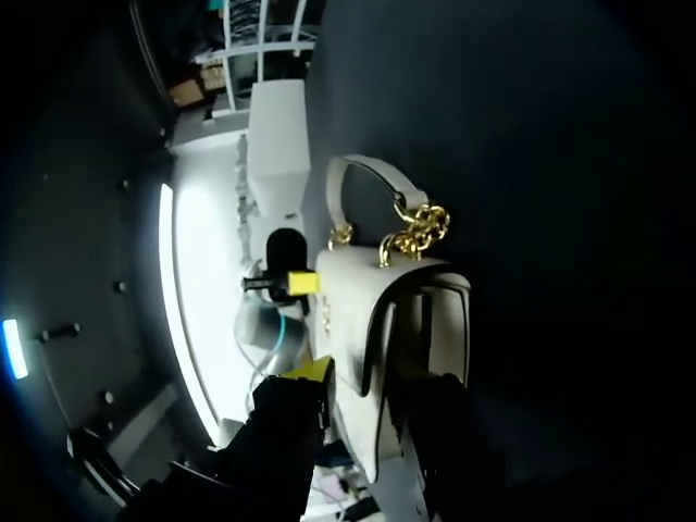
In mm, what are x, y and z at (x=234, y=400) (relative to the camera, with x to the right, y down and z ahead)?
(-1779, 1858, 2531)

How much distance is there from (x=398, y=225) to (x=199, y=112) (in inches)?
162.37

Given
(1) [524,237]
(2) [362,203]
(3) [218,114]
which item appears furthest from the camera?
(3) [218,114]

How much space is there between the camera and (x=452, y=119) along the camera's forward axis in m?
0.086

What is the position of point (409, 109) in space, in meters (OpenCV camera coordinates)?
(0.031, -0.099, 0.115)

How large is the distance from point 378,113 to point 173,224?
3.515 metres

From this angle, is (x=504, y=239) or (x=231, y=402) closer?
(x=504, y=239)

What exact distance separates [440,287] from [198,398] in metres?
3.558

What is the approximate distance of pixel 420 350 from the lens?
4.21 inches

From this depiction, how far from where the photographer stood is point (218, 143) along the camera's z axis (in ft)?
8.464

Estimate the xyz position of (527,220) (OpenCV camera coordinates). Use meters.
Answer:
(0.060, -0.018, 0.065)

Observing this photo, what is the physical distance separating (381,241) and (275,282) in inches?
7.39

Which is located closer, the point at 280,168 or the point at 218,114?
the point at 280,168

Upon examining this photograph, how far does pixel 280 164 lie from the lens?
1.472ft

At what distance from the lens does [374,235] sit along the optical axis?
195 millimetres

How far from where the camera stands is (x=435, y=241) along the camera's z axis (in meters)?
0.118

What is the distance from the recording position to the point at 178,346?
2.170 meters

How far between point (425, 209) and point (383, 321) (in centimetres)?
6.0

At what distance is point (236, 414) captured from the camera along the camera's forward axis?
8.252ft

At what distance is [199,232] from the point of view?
253.9cm

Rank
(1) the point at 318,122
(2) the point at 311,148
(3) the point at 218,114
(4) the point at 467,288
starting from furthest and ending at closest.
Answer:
(3) the point at 218,114 > (2) the point at 311,148 > (1) the point at 318,122 > (4) the point at 467,288

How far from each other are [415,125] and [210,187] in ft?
11.235

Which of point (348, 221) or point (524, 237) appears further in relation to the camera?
point (348, 221)
